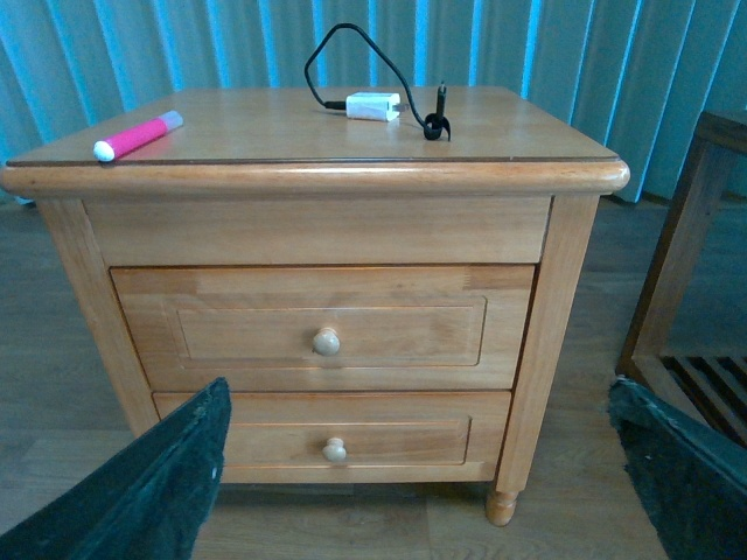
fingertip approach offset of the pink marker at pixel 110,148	269 mm.
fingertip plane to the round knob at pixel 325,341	266 mm.
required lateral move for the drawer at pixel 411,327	Right.
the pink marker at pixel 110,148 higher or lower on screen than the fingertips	Higher.
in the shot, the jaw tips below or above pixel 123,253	Below.
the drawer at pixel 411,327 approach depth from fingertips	280 mm.
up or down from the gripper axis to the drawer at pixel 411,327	Down.
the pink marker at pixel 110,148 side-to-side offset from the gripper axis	204 mm left.
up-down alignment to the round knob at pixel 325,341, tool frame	186 mm down.
